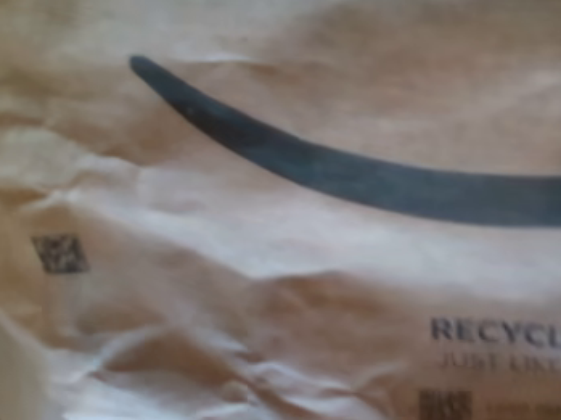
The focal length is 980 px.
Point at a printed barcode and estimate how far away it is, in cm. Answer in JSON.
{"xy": [446, 409], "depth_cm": 41.6}
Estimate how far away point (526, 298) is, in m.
0.365
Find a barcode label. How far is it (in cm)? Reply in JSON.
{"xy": [60, 251], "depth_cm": 38.0}
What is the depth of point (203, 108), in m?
0.321
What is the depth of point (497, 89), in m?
0.300
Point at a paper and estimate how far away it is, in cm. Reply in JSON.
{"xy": [393, 214], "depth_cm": 34.4}
